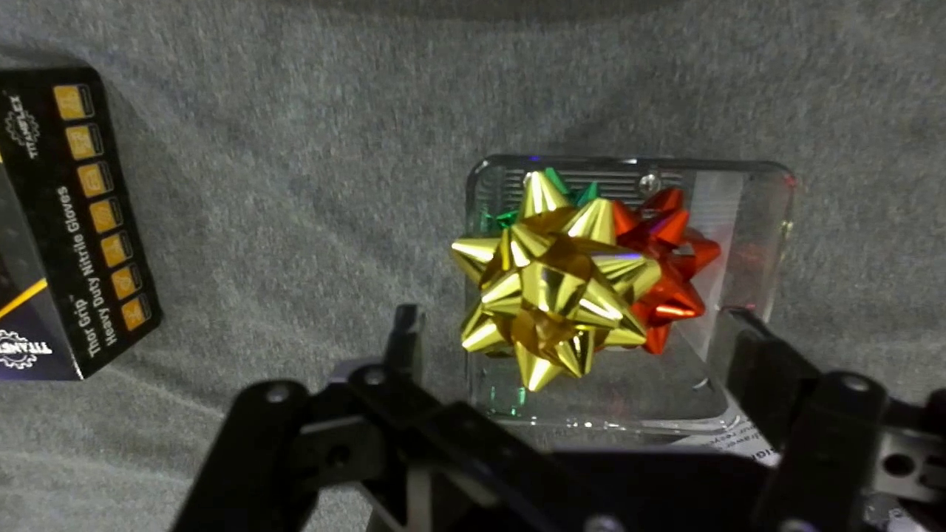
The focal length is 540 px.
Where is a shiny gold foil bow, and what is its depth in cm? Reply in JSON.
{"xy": [559, 279], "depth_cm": 16.4}
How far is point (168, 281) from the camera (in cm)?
28.8
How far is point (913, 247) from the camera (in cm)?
24.7
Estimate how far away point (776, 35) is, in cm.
22.0
